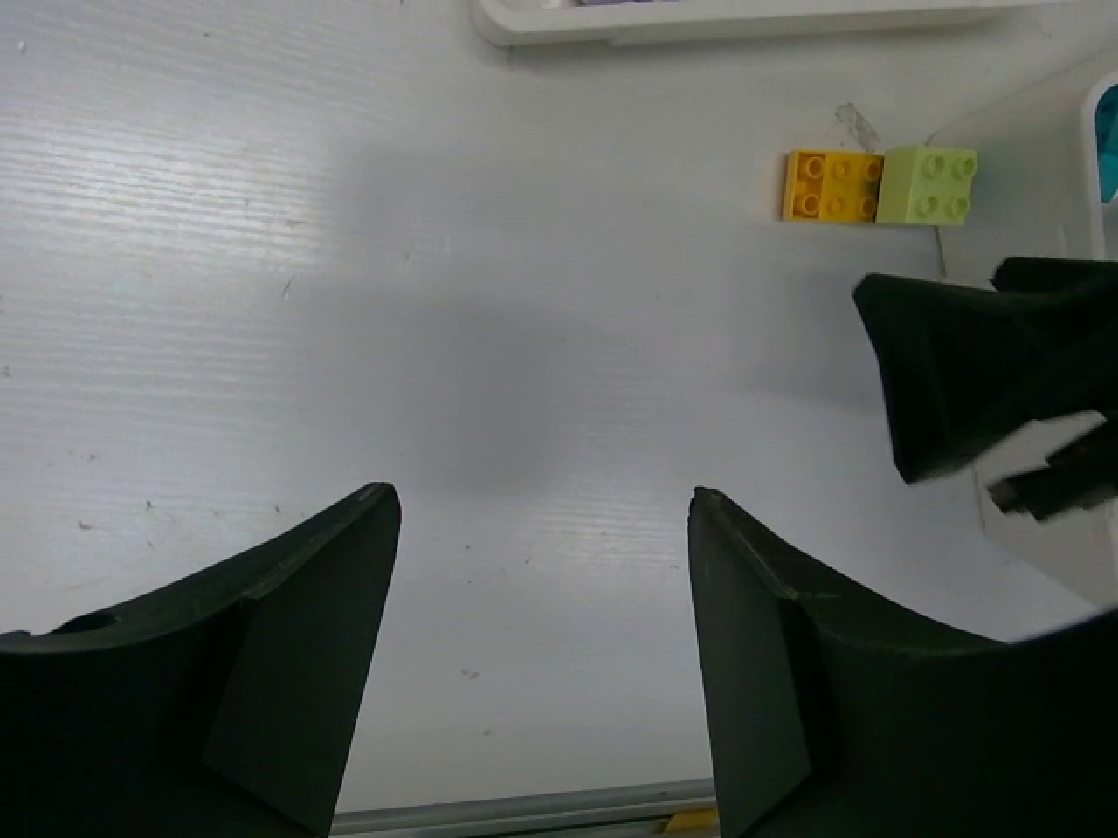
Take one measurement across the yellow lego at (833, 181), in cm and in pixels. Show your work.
Real span ~ 3.2 cm
Opposite edges: (831, 223), (835, 151)
Span in pixels = sqrt((835 - 831)**2 + (223 - 151)**2) = 72 px
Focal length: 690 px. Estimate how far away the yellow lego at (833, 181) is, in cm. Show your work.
Distance = focal length * real span / span in pixels = 690 * 3.2 / 72 = 30.7 cm
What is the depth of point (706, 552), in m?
0.123
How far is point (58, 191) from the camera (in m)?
0.250
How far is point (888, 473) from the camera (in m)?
0.399
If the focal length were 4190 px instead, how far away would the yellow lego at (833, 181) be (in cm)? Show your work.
Distance = focal length * real span / span in pixels = 4190 * 3.2 / 72 = 186.2 cm
